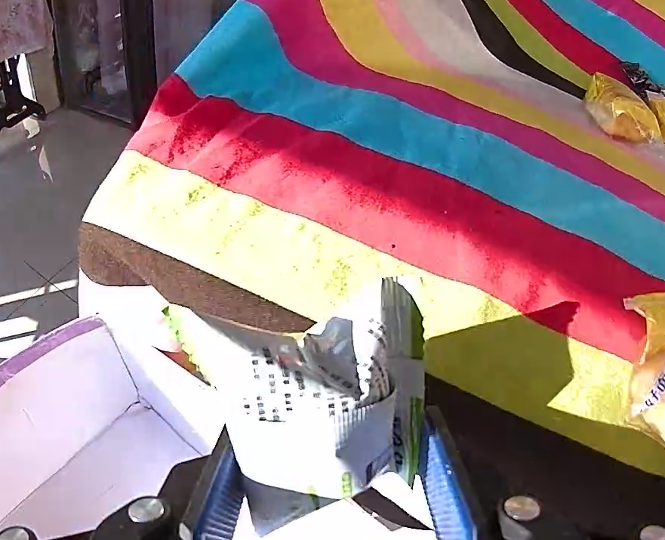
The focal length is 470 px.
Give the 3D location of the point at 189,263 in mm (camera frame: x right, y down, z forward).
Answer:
(-51, -3, 161)

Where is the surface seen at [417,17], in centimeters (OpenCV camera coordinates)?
(6.6, -20.1, 32.7)

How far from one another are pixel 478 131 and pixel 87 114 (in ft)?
5.986

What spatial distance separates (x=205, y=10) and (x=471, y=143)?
1420 mm

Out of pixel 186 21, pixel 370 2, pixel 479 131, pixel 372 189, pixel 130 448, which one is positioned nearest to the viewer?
pixel 372 189

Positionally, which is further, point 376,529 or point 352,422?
point 376,529

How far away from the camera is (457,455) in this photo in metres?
0.091

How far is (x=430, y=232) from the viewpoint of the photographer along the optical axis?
0.186 meters

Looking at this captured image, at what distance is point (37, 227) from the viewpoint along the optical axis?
1.149 meters

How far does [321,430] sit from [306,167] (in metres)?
0.145

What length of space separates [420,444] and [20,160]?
5.829ft

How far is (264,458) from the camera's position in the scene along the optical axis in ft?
0.292

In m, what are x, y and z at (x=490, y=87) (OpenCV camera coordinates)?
(0.120, -0.142, 0.324)

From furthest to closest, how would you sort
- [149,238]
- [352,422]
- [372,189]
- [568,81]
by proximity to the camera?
[568,81] > [372,189] > [149,238] > [352,422]

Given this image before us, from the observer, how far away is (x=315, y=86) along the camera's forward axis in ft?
0.888

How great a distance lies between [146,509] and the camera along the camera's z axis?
0.235ft

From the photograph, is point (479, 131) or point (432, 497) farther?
point (479, 131)

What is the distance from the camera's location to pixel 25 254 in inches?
42.22

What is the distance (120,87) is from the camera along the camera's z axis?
1569mm

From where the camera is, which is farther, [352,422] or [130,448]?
[130,448]

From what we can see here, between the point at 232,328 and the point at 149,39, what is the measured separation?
157.6 cm

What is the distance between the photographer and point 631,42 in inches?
16.75

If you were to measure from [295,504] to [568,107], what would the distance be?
1.207 feet
